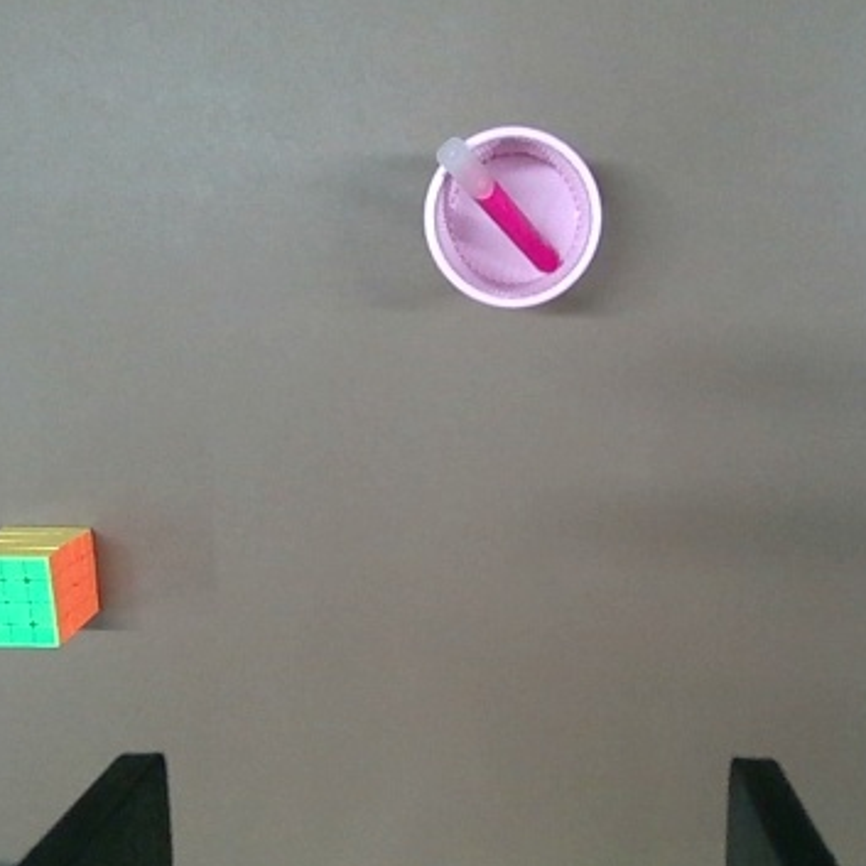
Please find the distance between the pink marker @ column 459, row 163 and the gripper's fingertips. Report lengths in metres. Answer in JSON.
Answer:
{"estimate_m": 0.364}
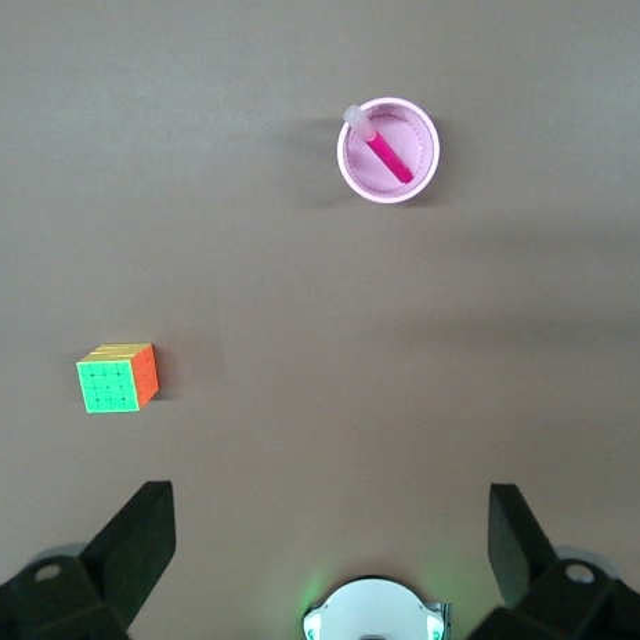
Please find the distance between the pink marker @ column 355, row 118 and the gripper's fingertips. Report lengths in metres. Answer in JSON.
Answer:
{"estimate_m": 0.366}
